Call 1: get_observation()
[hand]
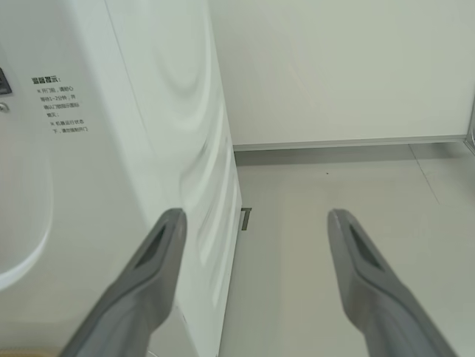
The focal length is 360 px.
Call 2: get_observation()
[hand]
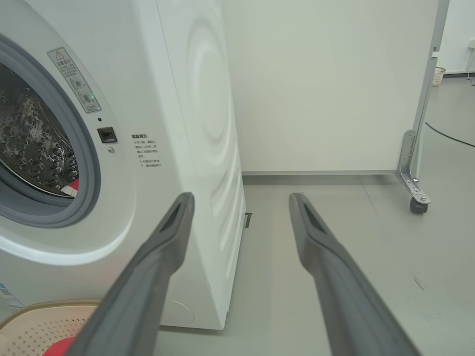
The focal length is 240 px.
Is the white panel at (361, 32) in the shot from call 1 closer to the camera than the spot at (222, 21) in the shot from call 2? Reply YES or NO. NO.
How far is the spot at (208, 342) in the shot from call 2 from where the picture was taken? 0.504m.
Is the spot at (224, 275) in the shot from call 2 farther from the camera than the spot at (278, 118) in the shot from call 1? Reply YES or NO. NO.
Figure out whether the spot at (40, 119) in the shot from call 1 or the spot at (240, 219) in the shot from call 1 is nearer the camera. The spot at (40, 119) in the shot from call 1.
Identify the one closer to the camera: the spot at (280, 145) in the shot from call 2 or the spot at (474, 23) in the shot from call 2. The spot at (280, 145) in the shot from call 2.
